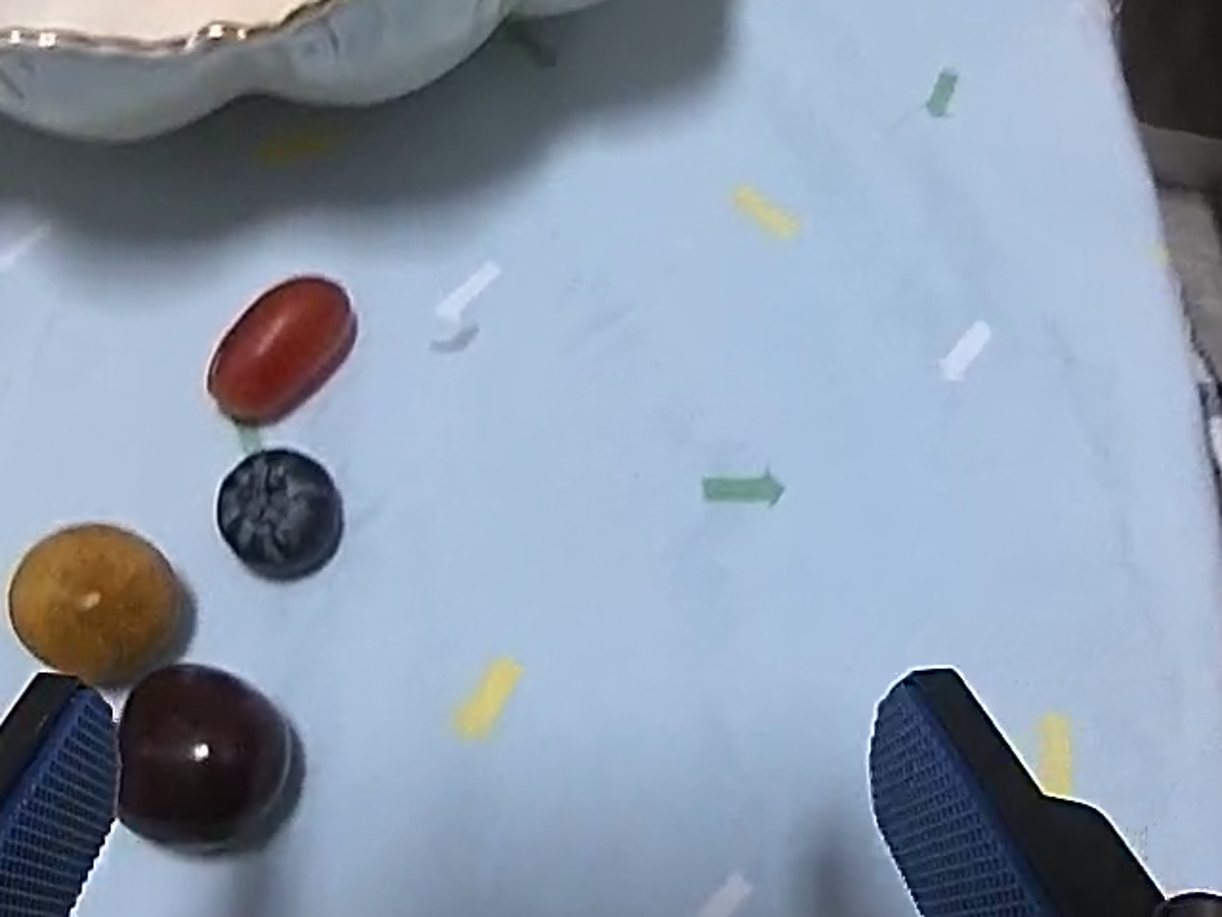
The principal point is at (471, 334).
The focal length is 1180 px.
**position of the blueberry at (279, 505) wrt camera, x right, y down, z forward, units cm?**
-3.5, 2.3, 19.4

